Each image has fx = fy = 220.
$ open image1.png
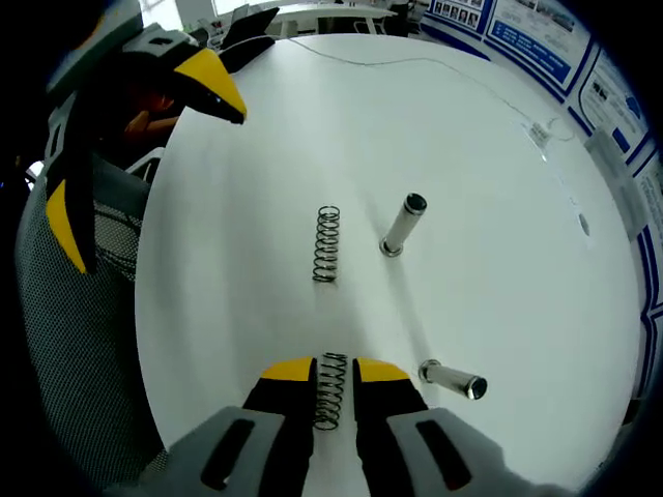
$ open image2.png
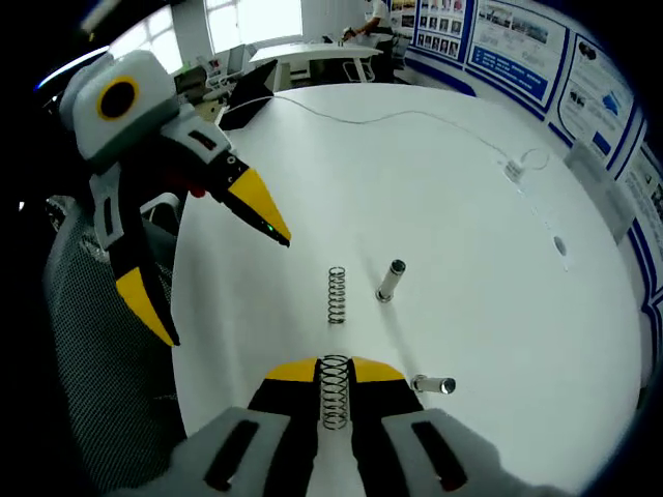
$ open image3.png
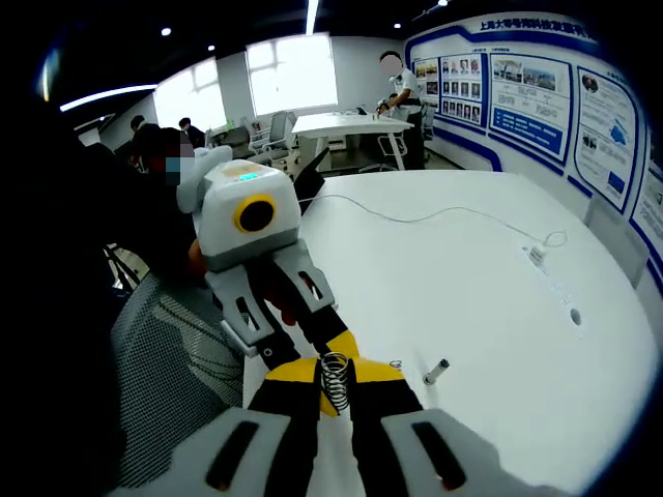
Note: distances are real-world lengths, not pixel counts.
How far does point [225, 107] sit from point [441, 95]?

397.8 centimetres.

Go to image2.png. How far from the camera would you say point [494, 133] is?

41.0 centimetres.

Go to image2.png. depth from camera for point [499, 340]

17.2 centimetres.

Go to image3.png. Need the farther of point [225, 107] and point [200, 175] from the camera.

Point [225, 107].

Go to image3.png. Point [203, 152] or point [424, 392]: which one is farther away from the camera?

Point [424, 392].

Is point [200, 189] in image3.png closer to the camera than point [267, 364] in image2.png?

Yes.

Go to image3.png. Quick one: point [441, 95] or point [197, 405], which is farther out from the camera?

Point [441, 95].

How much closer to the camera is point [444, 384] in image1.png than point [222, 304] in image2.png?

10.7 centimetres.

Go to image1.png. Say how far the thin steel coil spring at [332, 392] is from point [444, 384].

6.8 centimetres.

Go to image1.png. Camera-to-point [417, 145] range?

18.9 centimetres.

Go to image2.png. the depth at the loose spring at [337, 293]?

20.6 centimetres.

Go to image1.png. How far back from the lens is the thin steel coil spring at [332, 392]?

11.9 centimetres.

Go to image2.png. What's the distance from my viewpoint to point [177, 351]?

17.1 centimetres.

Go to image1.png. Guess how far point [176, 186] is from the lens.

17.6 centimetres.

